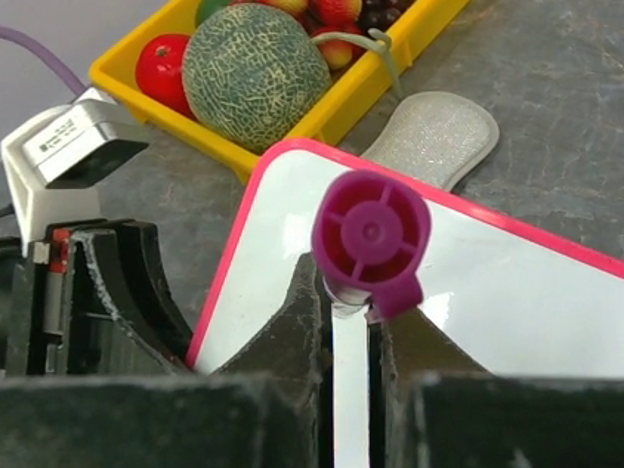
Prompt: How far is it from the spot at pixel <367, 151> over to the spot at pixel <487, 244>?
Options: 10.4 inches | 22.4 inches
Response: 10.4 inches

Prompt: How far is it from the spot at pixel <59, 344> over to the spot at pixel <383, 123>?
Options: 34.0 inches | 12.8 inches | 20.9 inches
Response: 12.8 inches

Prompt: How far is it from the spot at pixel <90, 154> over to the spot at pixel <206, 30>?
Options: 14.1 inches | 5.2 inches | 8.5 inches
Response: 8.5 inches

Prompt: How much depth separates the spot at pixel <90, 154> from the spot at pixel <367, 151>?
Options: 4.2 inches | 8.5 inches
Response: 8.5 inches

Prompt: How far into the scene is the spot at pixel <59, 344>, counting from the camera?
Options: 10.5 inches | 7.2 inches
Response: 10.5 inches

Prompt: Would you say the spot at pixel <383, 123> is behind the spot at pixel <487, 244>, depth-wise, from the camera's view?
Options: Yes | No
Response: Yes

Prompt: How much more distant than the spot at pixel <553, 278> is the spot at pixel <206, 30>?
Options: 18.0 inches | 4.6 inches | 2.3 inches | 9.1 inches
Response: 9.1 inches

